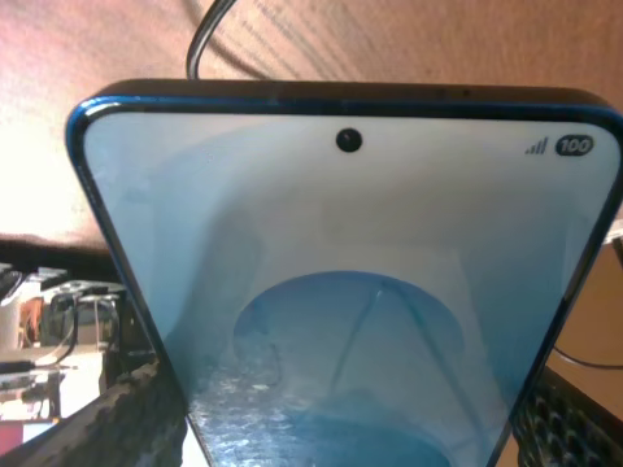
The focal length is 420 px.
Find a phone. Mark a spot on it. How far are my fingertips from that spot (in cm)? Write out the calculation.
Where the fingertips would meet: at (355, 383), depth: about 9.5 cm
Phone: at (356, 226), depth: about 6.6 cm
Ahead = object depth - fingertip depth = 6.6 - 9.5 = -2.9 cm
Right of the fingertips: about 0.0 cm
Down from the fingertips: about -3.5 cm
Distance = sqrt(ahead^2 + right^2 + down^2) = sqrt((-2.9)^2 + 0.0^2 + (-3.5)^2) = 4.5 cm
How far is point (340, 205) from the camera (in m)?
0.064
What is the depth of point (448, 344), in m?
0.080
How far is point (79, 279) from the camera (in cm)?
41.3
